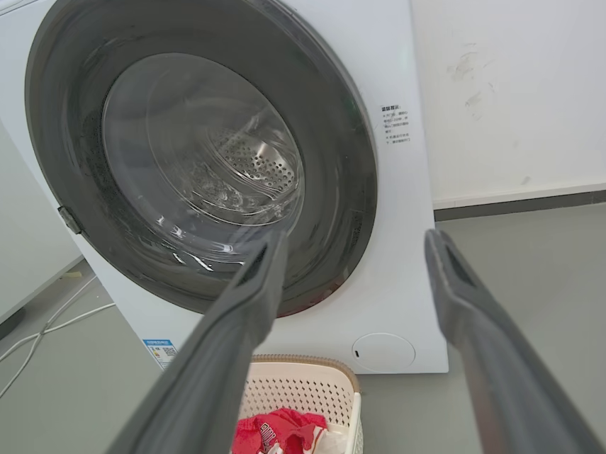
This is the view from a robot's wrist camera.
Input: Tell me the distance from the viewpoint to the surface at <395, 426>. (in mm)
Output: 602 mm
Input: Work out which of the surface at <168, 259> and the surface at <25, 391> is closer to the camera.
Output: The surface at <168, 259>
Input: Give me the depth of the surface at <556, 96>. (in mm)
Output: 839 mm
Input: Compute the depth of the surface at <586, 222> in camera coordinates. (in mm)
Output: 888 mm
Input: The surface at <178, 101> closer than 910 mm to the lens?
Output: Yes
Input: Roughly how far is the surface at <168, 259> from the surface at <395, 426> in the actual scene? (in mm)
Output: 480 mm
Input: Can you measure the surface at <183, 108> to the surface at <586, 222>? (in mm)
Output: 1044 mm
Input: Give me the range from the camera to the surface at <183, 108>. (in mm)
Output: 509 mm
